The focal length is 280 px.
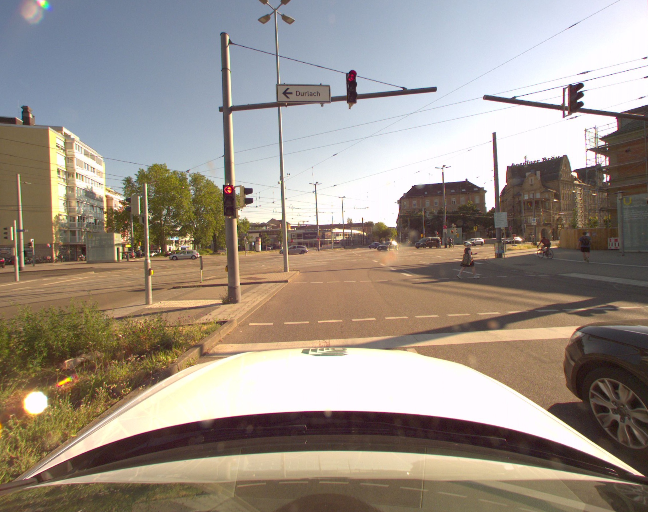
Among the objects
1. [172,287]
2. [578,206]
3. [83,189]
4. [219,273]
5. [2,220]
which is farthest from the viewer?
[83,189]

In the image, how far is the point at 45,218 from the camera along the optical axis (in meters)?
45.9

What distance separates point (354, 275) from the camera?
45.5 feet

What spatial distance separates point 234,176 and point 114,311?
4.37 metres

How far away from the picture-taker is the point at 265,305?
7392 millimetres

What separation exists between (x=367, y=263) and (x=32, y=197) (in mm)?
58213

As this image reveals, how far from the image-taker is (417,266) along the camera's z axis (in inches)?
725

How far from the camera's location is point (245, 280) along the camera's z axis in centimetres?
1173

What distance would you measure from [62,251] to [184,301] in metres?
59.3

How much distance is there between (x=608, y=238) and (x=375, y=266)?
2336 cm

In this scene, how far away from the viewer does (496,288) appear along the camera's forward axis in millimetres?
9400

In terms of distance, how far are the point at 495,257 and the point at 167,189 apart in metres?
55.3

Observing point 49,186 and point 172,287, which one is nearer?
point 172,287

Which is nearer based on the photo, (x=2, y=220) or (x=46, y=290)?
(x=46, y=290)

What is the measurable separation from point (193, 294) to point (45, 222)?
5629 centimetres

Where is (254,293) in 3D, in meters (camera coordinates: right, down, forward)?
(-2.23, 1.18, 8.96)

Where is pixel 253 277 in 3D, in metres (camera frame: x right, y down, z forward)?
(-3.26, 0.97, 12.78)

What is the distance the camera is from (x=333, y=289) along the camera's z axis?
9489 millimetres

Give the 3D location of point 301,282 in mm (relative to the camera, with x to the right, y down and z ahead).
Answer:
(-910, 1075, 11424)

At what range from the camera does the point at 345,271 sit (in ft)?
52.6

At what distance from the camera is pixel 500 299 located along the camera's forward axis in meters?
7.55

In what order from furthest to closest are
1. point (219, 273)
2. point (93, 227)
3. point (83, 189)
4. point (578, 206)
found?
point (93, 227) > point (83, 189) > point (578, 206) > point (219, 273)

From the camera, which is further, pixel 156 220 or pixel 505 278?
pixel 156 220
